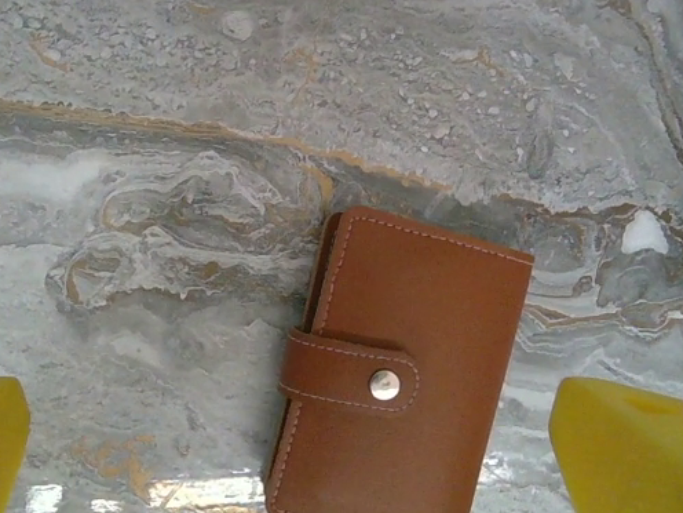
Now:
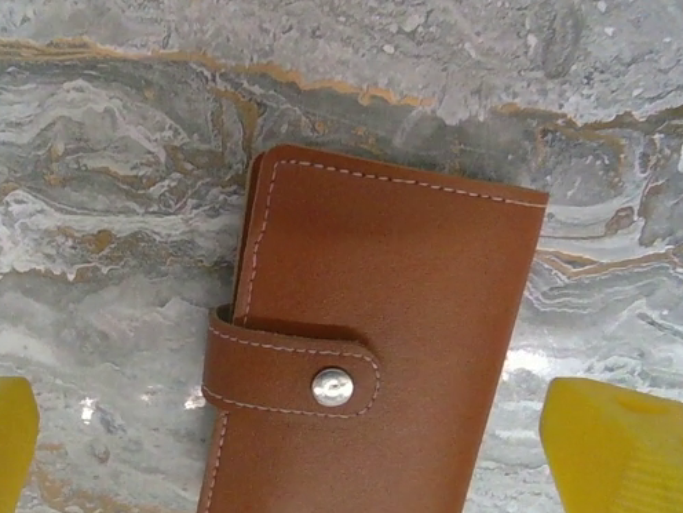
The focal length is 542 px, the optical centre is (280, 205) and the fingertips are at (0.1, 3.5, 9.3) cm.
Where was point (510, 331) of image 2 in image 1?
[508, 357]
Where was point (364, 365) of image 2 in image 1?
[408, 369]
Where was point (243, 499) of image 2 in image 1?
[306, 481]
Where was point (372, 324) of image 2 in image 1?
[414, 340]
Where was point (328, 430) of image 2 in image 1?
[378, 422]
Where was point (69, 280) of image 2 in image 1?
[181, 299]
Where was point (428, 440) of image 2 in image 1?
[450, 439]
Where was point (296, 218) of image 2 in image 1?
[364, 258]
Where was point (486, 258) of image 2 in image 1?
[493, 299]
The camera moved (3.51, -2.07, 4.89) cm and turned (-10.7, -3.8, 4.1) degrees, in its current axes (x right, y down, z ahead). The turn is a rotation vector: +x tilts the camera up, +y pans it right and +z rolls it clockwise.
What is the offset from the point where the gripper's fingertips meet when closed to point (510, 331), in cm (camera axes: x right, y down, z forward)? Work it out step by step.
In image 1: (508, 357)
Lens distortion: small
Corrected for the turn = (508, 357) rotated by (10.7, 3.8, -4.1) degrees = (550, 237)
Shift in y = 237 - 331 = -94 px
Pixels from centre = 237 - 205 = 32 px
Depth = (focal length * move down - pixels from centre * move ahead) / shift = (542 * (-2.07) - 32 * 4.89) / (-94) = (-1121.94 - 156.48) / (-94) = -1278.42 / (-94) = 13.6 cm
Right of the camera = (x - centre x) * depth / focal length = (510 - 280) * 13.6 / 542 = 5.8 cm
Down from the camera = (y - centre y) * depth / focal length = (331 - 205) * 13.6 / 542 = 3.2 cm
From the fingertips = (right, down, depth) - fingertips = (5.8, 3.2, 13.6) - (0.1, 3.5, 9.3) = (5.7, -0.3, 4.3) cm
Is that point where the fingertips would close? no
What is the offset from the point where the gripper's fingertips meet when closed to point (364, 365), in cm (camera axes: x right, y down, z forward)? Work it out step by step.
In image 1: (408, 369)
Lens distortion: small
Corrected for the turn = (408, 369) rotated by (10.7, 3.8, -4.1) degrees = (449, 255)
Shift in y = 255 - 365 = -110 px
Pixels from centre = 255 - 205 = 50 px
Depth = (focal length * move down - pixels from centre * move ahead) / shift = (542 * (-2.07) - 50 * 4.89) / (-110) = (-1121.94 - 244.5) / (-110) = -1366.44 / (-110) = 12.4 cm
Right of the camera = (x - centre x) * depth / focal length = (364 - 280) * 12.4 / 542 = 1.9 cm
Down from the camera = (y - centre y) * depth / focal length = (365 - 205) * 12.4 / 542 = 3.7 cm
From the fingertips = (right, down, depth) - fingertips = (1.9, 3.7, 12.4) - (0.1, 3.5, 9.3) = (1.8, 0.2, 3.1) cm
Is that point where the fingertips would close? no
